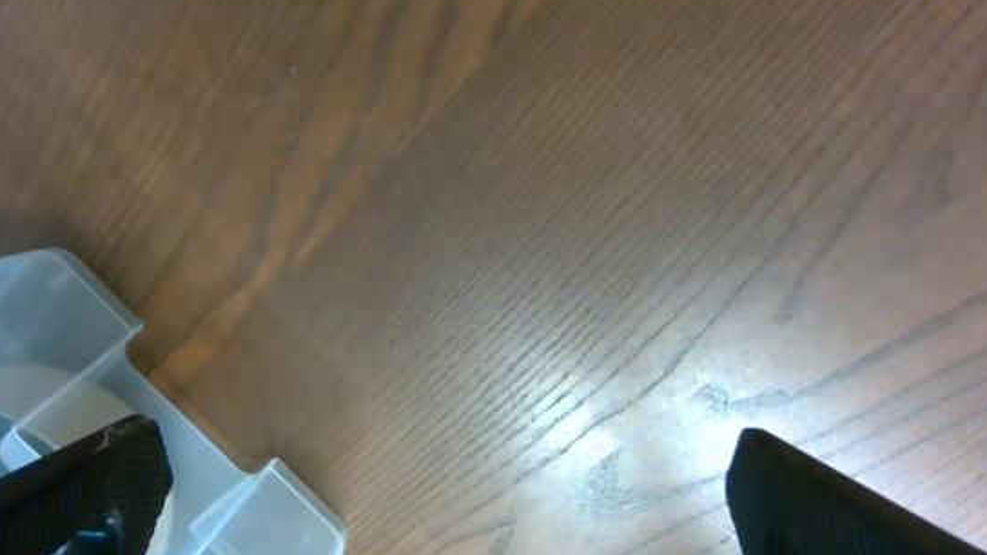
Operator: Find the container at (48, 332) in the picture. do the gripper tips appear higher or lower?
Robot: Lower.
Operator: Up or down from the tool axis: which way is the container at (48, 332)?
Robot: Down.
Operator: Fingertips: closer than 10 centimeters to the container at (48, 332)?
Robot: No.
